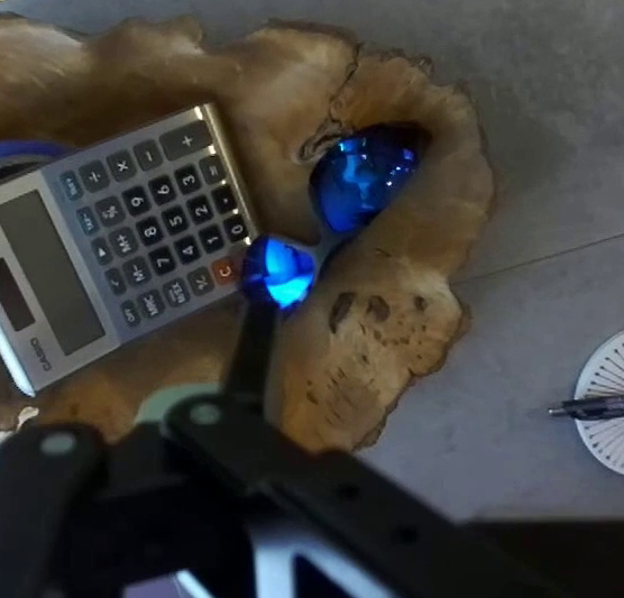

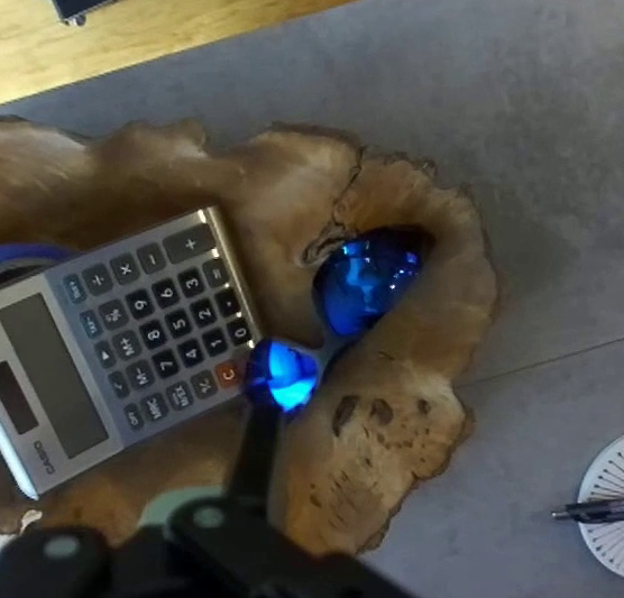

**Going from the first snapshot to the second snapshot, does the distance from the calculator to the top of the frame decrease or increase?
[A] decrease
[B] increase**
[B] increase

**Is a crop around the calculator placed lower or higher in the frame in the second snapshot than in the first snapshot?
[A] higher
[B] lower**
[B] lower

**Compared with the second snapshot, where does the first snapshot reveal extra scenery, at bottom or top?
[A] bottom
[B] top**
[A] bottom

